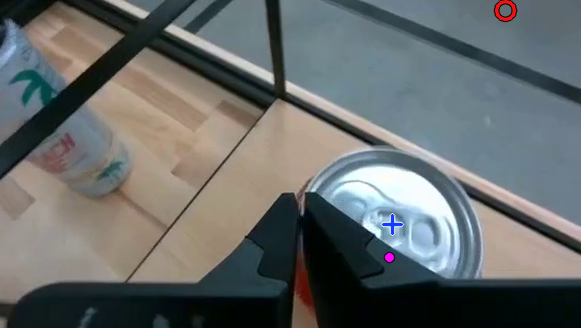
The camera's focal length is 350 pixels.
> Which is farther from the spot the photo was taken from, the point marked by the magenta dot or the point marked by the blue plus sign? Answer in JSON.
{"value": "point marked by the blue plus sign"}
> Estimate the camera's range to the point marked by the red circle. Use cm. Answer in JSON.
{"value_cm": 152.1}
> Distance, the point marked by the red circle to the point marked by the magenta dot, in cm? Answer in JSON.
{"value_cm": 184.1}
